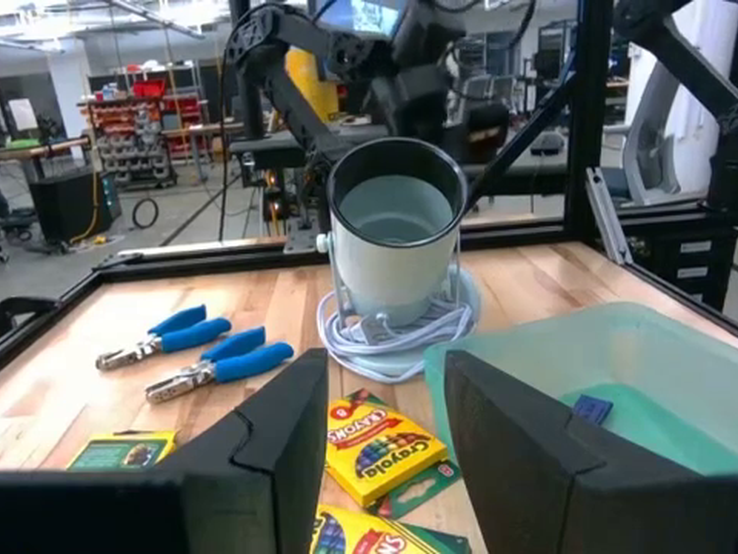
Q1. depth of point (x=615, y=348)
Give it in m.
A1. It's about 0.405 metres away.

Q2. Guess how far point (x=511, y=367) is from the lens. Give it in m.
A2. I'd say 0.383 metres.

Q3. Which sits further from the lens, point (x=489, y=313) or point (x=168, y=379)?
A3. Looks like point (x=489, y=313).

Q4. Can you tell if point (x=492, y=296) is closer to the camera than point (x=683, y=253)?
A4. Yes.

